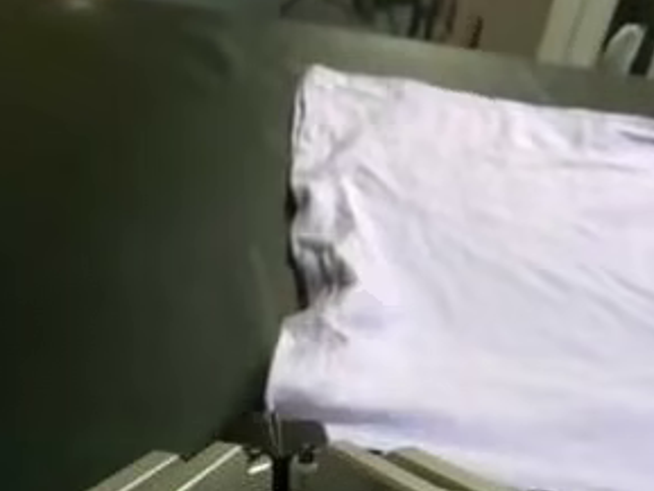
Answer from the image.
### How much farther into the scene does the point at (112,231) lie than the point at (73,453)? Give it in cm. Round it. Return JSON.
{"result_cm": 11}

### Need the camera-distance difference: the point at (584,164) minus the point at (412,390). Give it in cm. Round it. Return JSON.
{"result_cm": 22}

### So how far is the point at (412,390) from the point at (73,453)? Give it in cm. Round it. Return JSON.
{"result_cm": 13}

